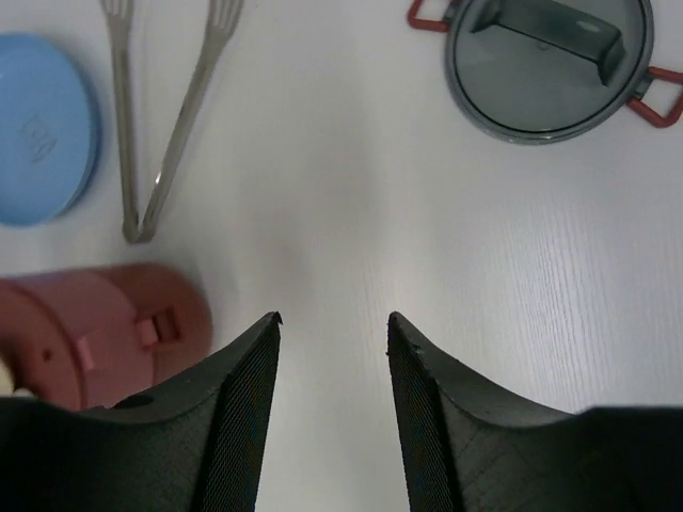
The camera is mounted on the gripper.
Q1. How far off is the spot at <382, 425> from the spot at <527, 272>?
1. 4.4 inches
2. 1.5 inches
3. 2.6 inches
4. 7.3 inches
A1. 4

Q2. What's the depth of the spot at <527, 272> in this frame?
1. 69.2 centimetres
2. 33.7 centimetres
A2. 2

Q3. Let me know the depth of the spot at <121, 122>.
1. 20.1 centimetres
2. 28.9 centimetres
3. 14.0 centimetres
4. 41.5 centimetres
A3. 4

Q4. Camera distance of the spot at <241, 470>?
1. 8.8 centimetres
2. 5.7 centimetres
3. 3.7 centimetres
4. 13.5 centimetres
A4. 1

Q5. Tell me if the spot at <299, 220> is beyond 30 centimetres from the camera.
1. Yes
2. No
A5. 1

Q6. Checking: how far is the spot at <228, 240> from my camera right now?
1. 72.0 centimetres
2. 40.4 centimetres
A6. 2

